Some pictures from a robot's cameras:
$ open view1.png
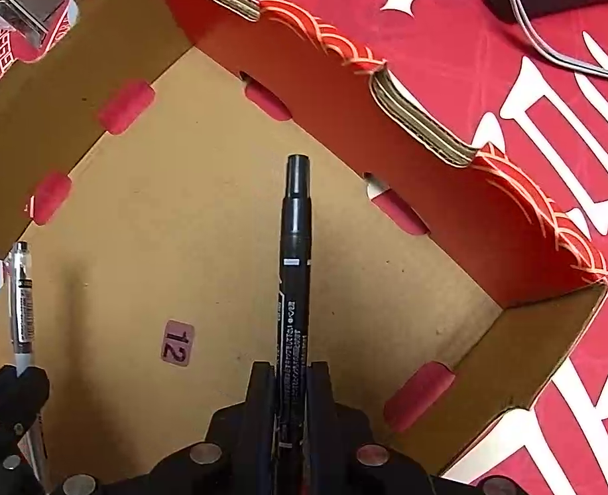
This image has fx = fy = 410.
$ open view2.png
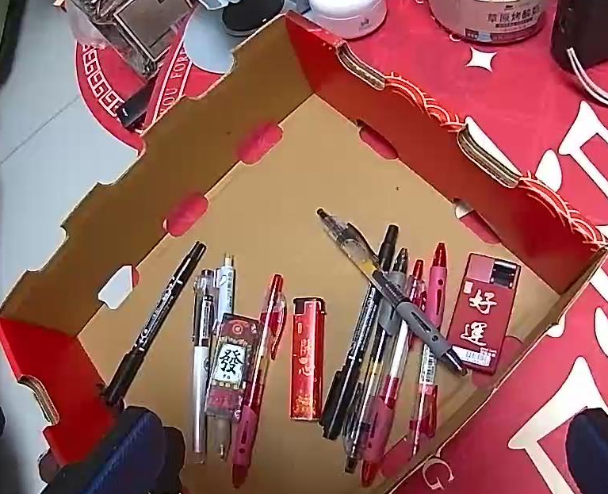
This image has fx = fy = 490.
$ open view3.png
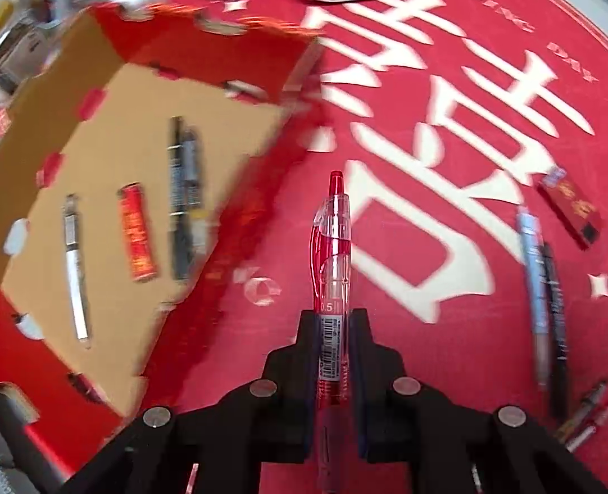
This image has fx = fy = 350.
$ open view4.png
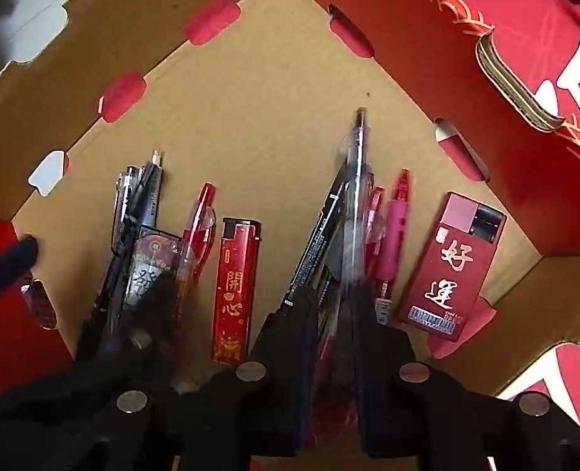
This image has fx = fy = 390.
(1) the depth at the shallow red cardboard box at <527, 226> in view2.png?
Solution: 9.6 in
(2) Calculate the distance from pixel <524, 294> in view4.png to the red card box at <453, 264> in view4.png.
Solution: 1.5 in
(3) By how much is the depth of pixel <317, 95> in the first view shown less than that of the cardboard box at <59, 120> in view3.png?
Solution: 3.9 in
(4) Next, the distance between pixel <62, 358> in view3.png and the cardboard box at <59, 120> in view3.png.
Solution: 8.7 in
